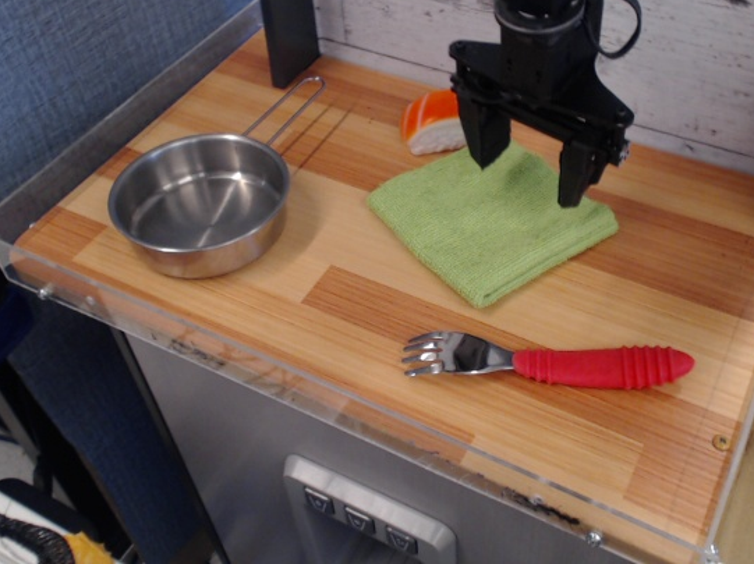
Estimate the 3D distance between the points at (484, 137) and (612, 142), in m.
0.077
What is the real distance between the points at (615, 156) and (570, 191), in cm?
3.4
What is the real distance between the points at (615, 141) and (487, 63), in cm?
7.6
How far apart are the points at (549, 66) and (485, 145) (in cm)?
8.1
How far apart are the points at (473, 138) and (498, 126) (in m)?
0.016
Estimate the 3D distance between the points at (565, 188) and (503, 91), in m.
0.060
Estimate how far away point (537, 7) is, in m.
0.369
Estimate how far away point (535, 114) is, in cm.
42.4
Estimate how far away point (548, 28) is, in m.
0.368
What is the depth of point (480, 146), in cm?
45.7
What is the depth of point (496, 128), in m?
0.461
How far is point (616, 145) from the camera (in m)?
0.405
